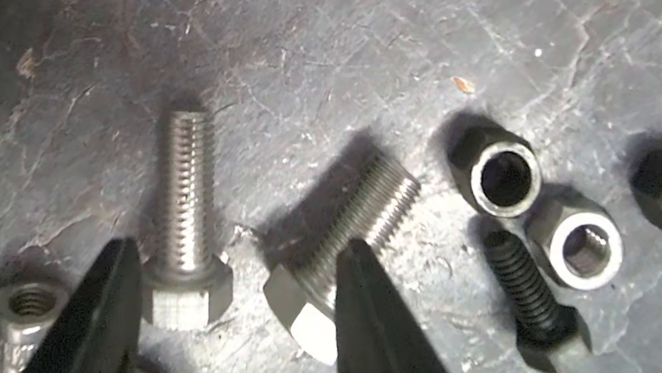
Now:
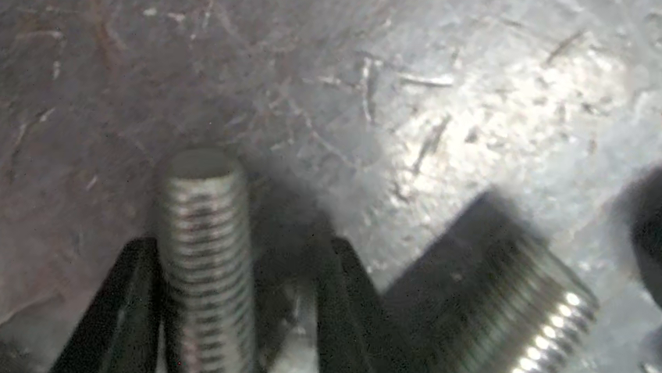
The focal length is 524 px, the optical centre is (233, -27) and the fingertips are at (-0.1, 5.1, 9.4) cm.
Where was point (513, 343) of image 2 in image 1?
[372, 212]
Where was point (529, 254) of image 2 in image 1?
[381, 161]
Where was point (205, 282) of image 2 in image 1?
[187, 178]
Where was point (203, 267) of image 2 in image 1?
[186, 165]
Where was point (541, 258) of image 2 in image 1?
[387, 162]
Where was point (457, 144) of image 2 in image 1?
[339, 101]
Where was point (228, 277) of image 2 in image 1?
[200, 175]
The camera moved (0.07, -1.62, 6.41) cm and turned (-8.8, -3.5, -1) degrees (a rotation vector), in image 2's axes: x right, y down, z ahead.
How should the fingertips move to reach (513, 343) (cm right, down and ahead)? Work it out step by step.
In image 1: (372, 212)
Lens distortion: small
Without the rotation = (372, 212) rotated by (8.8, 3.5, 1) degrees = (395, 126)
Disparity in y = 126 - 343 = -217 px
Pixels from centre = 126 - (-27) = 153 px
Depth = (focal length * move down - pixels from centre * move ahead) / disparity = (524 * (-1.62) - 153 * 6.41) / (-217) = (-848.88 - 980.73) / (-217) = -1829.61 / (-217) = 8.4 cm
Right of the camera ~ 4.5 cm
Down from the camera ~ 5.6 cm
From the fingertips = (right, down, depth) - fingertips = (4.5, 5.6, 8.4) - (-0.1, 5.1, 9.4) = (4.6, 0.5, -1.0) cm
Between the fingers? maybe
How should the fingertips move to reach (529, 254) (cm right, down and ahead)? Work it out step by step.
In image 1: (381, 161)
Lens distortion: small
Without the rotation = (381, 161) rotated by (8.8, 3.5, 1) degrees = (407, 80)
Disparity in y = 80 - 254 = -174 px
Pixels from centre = 80 - (-27) = 107 px
Depth = (focal length * move down - pixels from centre * move ahead) / disparity = (524 * (-1.62) - 107 * 6.41) / (-174) = (-848.88 - 685.87) / (-174) = -1534.75 / (-174) = 8.8 cm
Right of the camera ~ 5.0 cm
Down from the camera ~ 4.4 cm
From the fingertips = (right, down, depth) - fingertips = (5.0, 4.4, 8.8) - (-0.1, 5.1, 9.4) = (5.1, -0.7, -0.6) cm
Between the fingers? no
